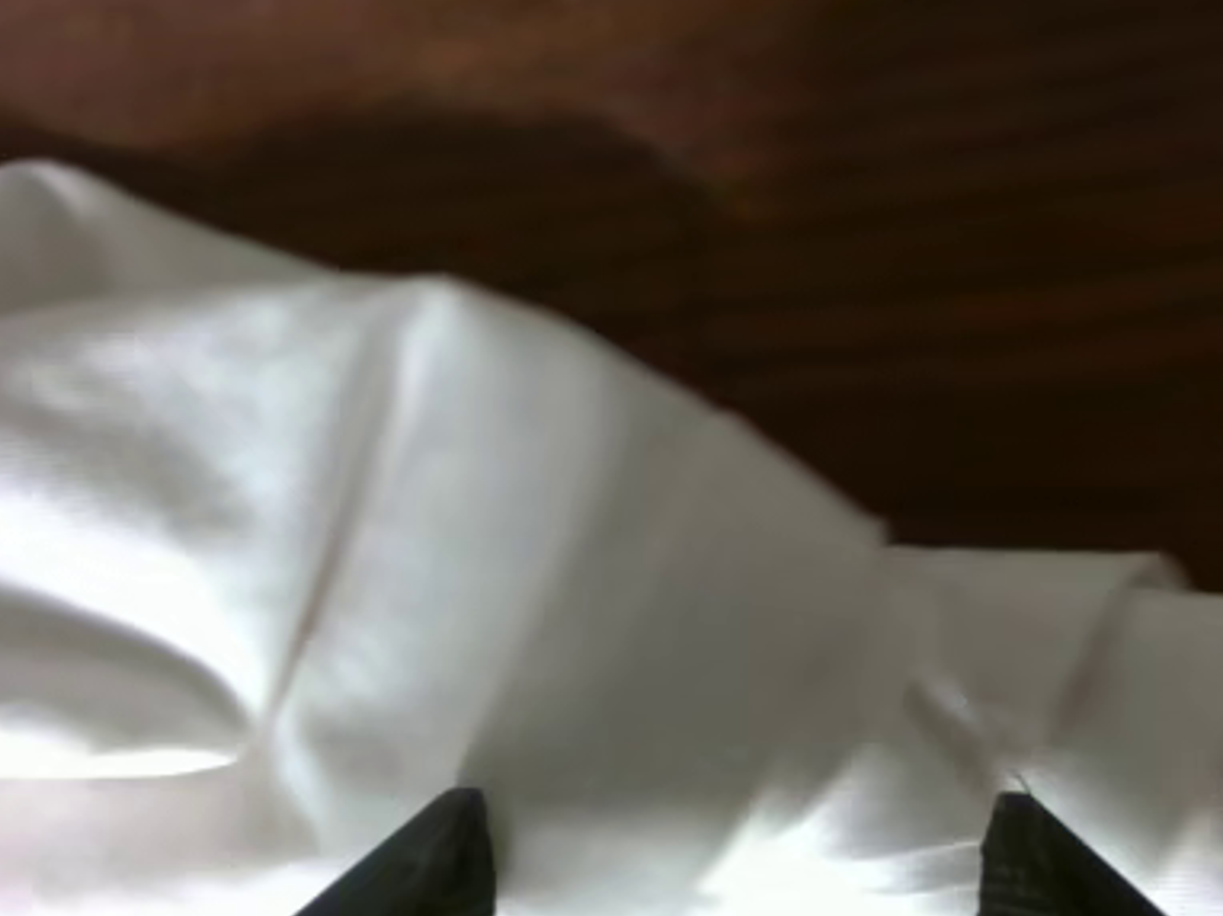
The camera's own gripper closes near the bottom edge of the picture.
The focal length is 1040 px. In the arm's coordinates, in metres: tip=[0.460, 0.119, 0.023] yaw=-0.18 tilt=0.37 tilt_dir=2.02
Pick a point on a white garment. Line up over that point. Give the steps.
White garment: pixel (241, 546)
Where the gripper would land: (755, 839)
Gap right in the image ~ -0.054 m
Gap up in the image ~ 0.028 m
Image right, in the arm's axes = (cos(yaw), sin(yaw)) = (cos(-0.18), sin(-0.18)) = (0.984, -0.179)
Image up, in the arm's axes = (-sin(yaw), cos(yaw)) = (0.179, 0.984)
Move = gap right * image right + gap up * image up = -0.054 * (0.984, -0.179) + 0.028 * (0.179, 0.984) = (-0.048, 0.037) m
New position = tip + move = (0.460, 0.119) + (-0.048, 0.037) = (0.412, 0.156) m
Length of the move = sqrt((-0.048)**2 + 0.037**2) = 0.061 m
Lined up to begin with (within 0.02 m)? 0.061 >= 0.02, so no
